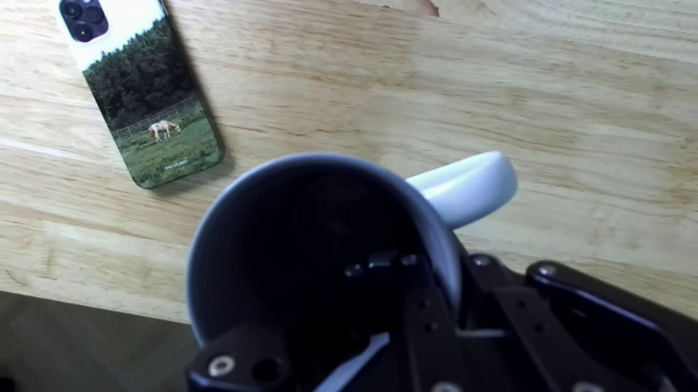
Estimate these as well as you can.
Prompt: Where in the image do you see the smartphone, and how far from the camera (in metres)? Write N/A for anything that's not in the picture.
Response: 148,98, 0.292 m

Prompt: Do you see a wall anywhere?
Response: no

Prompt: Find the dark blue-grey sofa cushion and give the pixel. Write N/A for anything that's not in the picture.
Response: N/A

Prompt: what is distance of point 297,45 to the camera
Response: Approximately 0.289 m.

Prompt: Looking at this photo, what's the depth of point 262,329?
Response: About 0.094 m from the camera.

